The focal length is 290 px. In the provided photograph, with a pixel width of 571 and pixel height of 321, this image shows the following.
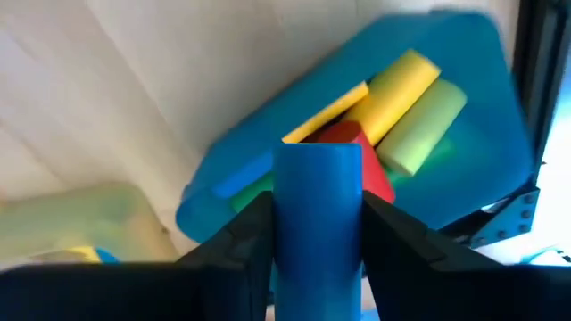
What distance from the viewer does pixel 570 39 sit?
178mm

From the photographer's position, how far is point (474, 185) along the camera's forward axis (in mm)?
189

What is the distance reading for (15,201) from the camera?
0.222 meters

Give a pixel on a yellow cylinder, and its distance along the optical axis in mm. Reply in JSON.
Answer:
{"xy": [397, 88], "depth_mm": 177}

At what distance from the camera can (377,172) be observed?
17.6 centimetres

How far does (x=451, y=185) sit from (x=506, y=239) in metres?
0.165

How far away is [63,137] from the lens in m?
0.198

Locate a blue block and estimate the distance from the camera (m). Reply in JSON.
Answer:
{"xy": [317, 191], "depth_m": 0.084}

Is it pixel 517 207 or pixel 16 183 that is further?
pixel 517 207

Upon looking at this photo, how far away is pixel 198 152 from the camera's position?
8.52 inches

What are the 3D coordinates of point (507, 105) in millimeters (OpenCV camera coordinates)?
(118, -29, 151)

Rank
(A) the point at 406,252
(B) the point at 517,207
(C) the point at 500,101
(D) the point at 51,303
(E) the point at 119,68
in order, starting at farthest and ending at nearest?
(B) the point at 517,207 → (E) the point at 119,68 → (C) the point at 500,101 → (A) the point at 406,252 → (D) the point at 51,303

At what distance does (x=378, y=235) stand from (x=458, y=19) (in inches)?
4.08

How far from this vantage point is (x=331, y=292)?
0.086 metres

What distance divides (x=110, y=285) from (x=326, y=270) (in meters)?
0.064

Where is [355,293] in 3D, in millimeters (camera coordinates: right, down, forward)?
(23, 42, 91)

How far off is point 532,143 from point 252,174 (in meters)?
0.221

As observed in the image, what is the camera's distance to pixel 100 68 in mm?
176

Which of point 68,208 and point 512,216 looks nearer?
point 68,208
